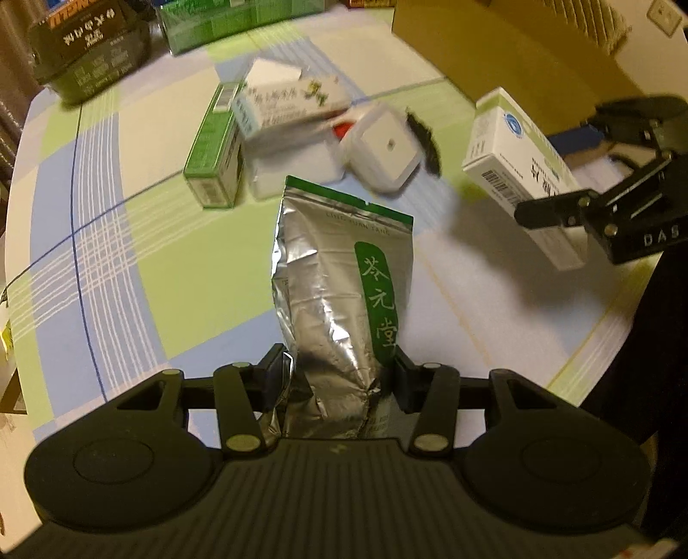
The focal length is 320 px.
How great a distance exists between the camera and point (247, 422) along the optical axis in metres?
0.068

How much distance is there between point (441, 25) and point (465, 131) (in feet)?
0.502

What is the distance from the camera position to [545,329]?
0.238 meters

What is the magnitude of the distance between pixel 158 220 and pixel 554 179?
0.313 m

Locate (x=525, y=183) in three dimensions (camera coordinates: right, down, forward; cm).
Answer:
(9.9, -4.8, 14.4)

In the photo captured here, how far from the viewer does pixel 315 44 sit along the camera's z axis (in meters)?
0.369

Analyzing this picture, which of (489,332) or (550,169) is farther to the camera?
(489,332)

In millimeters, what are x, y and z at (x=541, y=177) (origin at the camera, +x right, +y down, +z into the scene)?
(116, -56, 152)

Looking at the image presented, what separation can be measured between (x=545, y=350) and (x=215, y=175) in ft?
0.996

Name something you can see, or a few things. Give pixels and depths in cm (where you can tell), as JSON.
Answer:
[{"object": "white square night light", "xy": [382, 146], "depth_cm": 24.6}, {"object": "silver tea pouch", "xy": [344, 284]}, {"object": "green box", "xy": [213, 151], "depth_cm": 22.1}, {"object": "white medicine box", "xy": [288, 101], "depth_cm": 24.4}]

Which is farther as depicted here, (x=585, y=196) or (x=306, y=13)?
(x=306, y=13)

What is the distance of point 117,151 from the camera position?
285mm

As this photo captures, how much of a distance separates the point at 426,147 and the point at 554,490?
0.313 metres

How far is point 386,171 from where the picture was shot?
24.8 centimetres

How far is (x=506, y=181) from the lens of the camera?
0.148 meters

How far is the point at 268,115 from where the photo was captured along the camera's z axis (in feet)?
0.752

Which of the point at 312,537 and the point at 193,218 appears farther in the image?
the point at 193,218

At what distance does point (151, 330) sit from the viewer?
221mm
